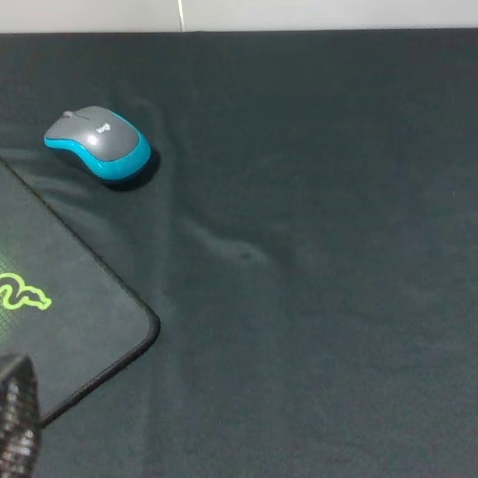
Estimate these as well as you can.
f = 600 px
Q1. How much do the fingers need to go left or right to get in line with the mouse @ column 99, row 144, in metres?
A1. 0.114 m left

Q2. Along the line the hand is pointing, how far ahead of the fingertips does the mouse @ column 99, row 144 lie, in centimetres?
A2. ~35.8 cm

